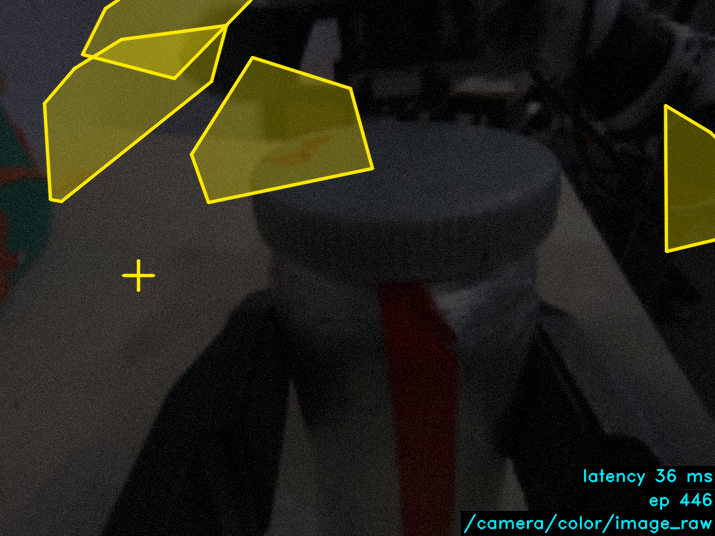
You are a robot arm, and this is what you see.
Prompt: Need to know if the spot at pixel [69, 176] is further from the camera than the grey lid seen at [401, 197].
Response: yes

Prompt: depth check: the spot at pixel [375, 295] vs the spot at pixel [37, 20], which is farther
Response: the spot at pixel [37, 20]

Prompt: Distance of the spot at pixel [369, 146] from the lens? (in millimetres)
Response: approximately 81 millimeters

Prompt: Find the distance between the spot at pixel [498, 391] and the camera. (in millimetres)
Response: approximately 69 millimeters

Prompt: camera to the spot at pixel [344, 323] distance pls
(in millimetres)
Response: approximately 64 millimeters

